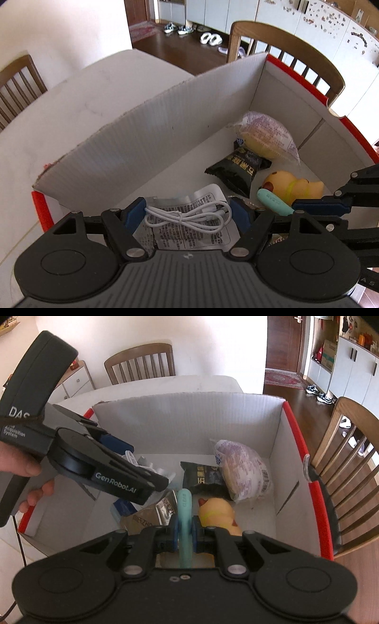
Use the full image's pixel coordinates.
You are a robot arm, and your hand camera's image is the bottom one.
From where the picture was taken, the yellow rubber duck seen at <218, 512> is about 0.172 m away.
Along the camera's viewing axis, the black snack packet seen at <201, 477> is 0.210 m out.
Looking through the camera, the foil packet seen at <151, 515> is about 0.175 m away.
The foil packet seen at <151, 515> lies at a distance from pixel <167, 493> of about 0.035 m.
